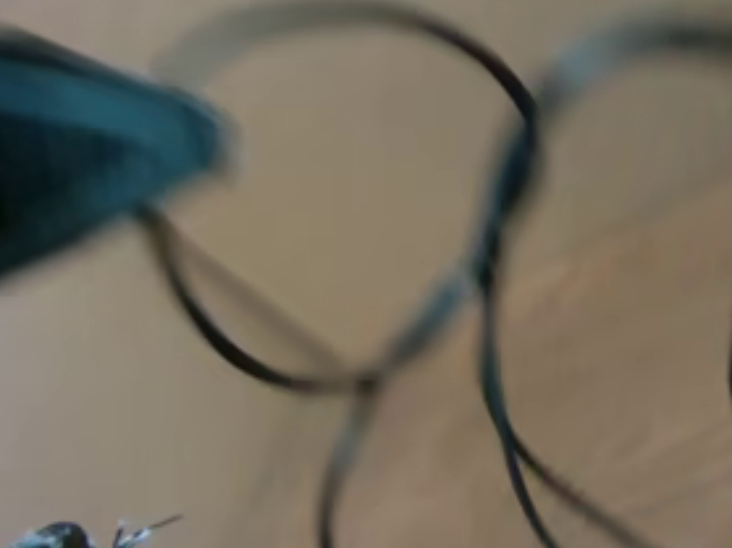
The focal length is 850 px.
Looking at the surface at (208, 494) and the surface at (565, 161), the camera sits closer to the surface at (565, 161).
The range from the camera to the surface at (38, 433) is 106.1 cm.
In this image, the depth of the surface at (714, 494) is roughly 47.3 cm.
The range from the camera to the surface at (326, 190) is 94.6 cm.
The camera sees the surface at (213, 161) at a depth of 21.6 cm.
The surface at (80, 284) appears at a camera distance of 113.0 cm.
The surface at (213, 161) and the surface at (565, 161) sit about 59.3 cm from each other.
